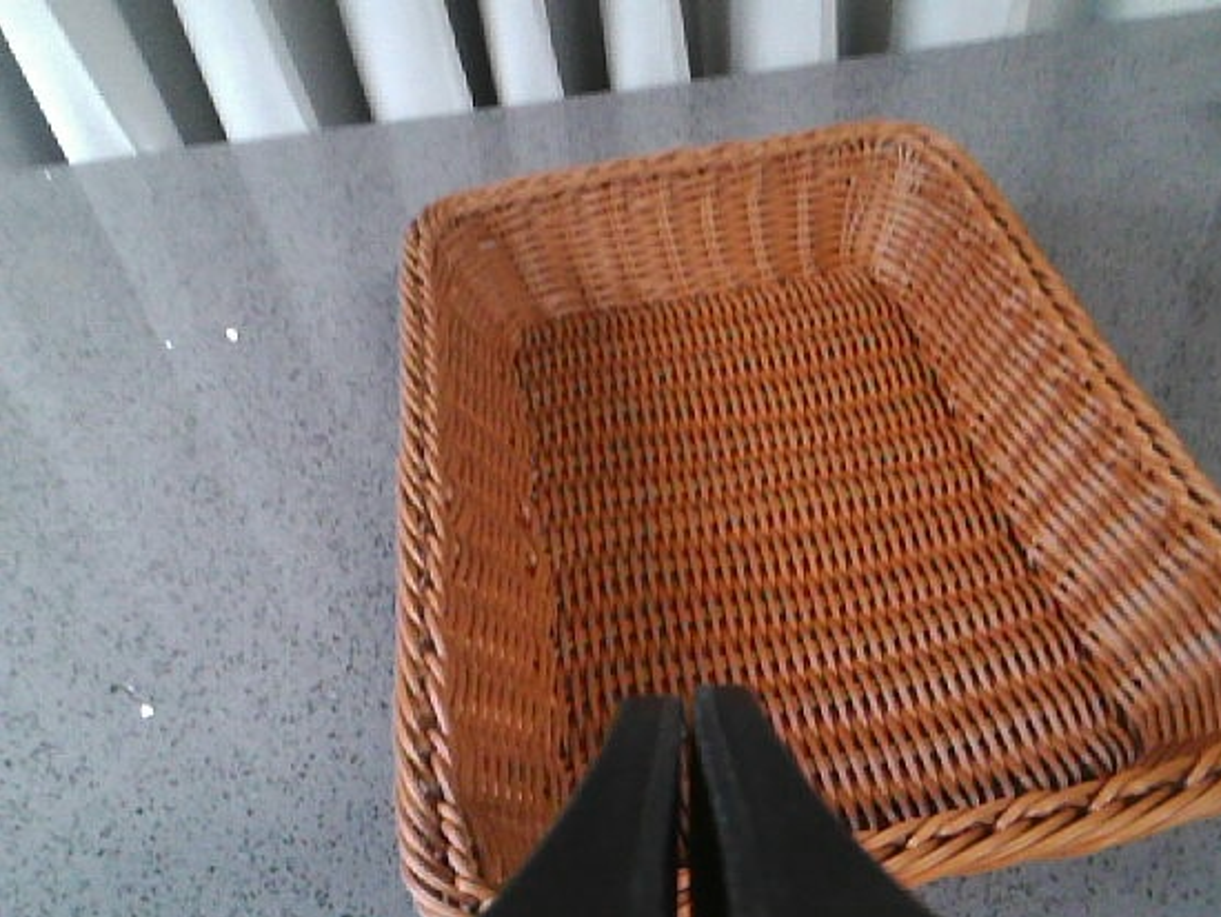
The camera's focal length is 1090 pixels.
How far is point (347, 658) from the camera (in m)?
0.381
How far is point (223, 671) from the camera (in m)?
0.380
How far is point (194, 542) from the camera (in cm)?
42.3
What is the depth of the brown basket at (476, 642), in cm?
32.8
